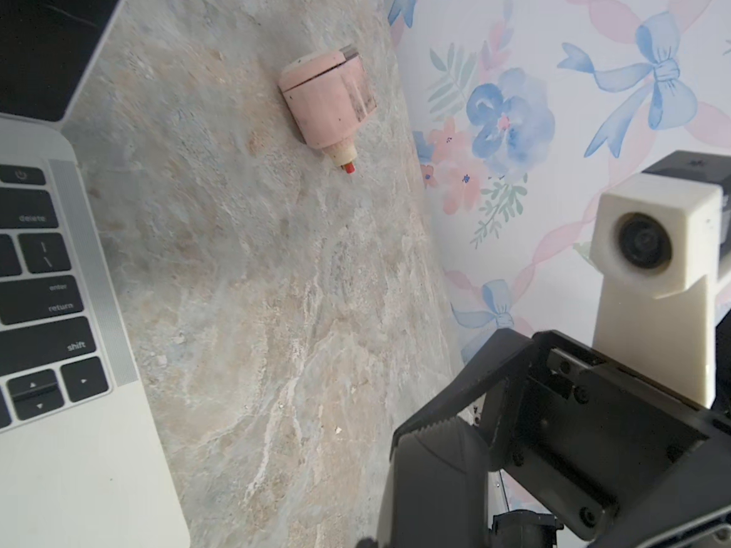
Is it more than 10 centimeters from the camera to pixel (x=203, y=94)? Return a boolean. True
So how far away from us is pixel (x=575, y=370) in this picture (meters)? 0.161 meters.
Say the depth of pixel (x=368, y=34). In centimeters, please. 61.3 centimeters.
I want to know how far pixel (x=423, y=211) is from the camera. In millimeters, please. 671 millimeters.
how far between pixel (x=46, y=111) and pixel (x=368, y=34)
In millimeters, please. 477 millimeters.
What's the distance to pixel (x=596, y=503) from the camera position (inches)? 5.9 inches.
